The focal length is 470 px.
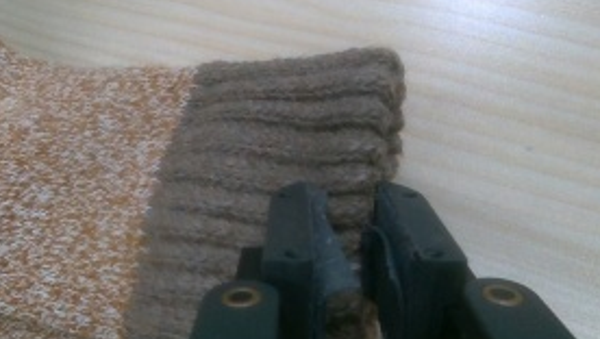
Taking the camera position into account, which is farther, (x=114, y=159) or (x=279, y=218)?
(x=114, y=159)

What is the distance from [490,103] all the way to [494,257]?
0.054 metres

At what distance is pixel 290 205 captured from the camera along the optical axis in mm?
91

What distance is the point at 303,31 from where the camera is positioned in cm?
18.5

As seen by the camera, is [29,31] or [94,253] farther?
[29,31]

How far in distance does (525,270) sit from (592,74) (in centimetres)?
7.5

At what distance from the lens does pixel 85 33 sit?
0.664 ft

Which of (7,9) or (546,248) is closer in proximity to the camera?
(546,248)

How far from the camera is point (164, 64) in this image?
18.8 centimetres

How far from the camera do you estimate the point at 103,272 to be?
143 mm

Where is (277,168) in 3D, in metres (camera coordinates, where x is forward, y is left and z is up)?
(0.114, 0.005, 0.000)

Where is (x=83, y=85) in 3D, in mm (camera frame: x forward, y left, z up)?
(189, 86, 33)

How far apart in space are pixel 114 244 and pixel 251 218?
0.208 feet

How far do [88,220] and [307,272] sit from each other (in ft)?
0.370

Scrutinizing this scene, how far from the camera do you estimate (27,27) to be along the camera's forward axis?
210mm

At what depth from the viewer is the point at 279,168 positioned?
4.47 inches

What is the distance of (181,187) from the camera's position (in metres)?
0.129

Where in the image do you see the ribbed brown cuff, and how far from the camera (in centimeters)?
(296, 135), 11.5 centimeters
